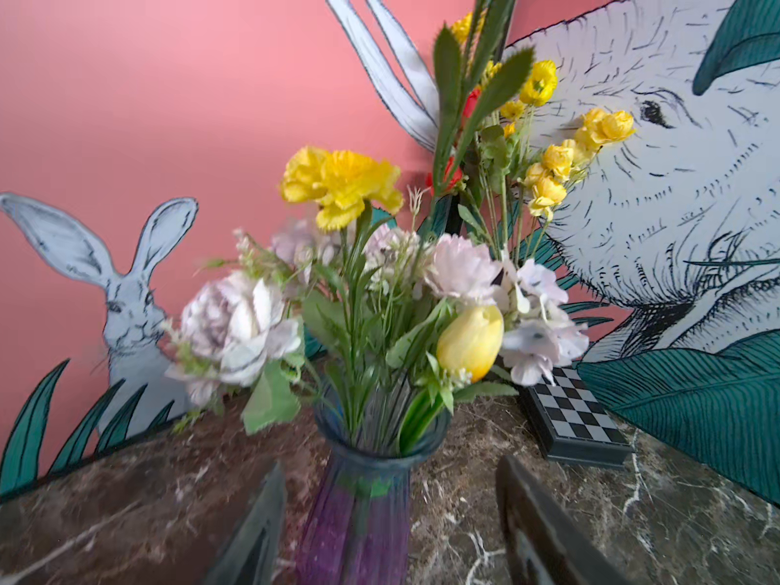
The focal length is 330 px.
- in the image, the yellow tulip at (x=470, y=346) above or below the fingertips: above
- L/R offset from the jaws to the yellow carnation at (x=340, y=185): 2.4 cm to the left
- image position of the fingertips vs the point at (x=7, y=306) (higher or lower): lower
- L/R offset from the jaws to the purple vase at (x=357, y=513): 2.2 cm to the left
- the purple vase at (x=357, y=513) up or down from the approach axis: down
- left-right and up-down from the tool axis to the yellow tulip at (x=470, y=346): 4.5 cm to the right, then 2.2 cm down
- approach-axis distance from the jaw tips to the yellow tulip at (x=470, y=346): 8.5 cm
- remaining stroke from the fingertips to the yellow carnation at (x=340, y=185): 11.4 cm
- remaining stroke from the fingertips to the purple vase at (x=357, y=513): 8.6 cm
